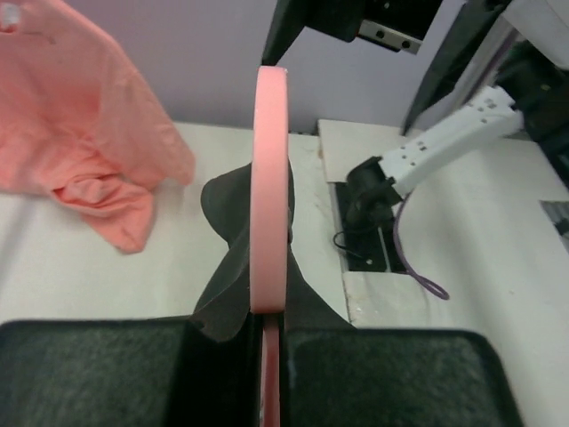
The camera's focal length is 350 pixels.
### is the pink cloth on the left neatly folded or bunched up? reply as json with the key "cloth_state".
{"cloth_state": "bunched up"}

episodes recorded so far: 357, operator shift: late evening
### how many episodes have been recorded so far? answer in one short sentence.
357 episodes have been recorded so far.

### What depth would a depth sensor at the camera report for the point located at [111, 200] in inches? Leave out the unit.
22.5

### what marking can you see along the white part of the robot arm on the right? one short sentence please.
it has small dark dots along it.

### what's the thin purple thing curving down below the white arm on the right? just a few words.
a cable

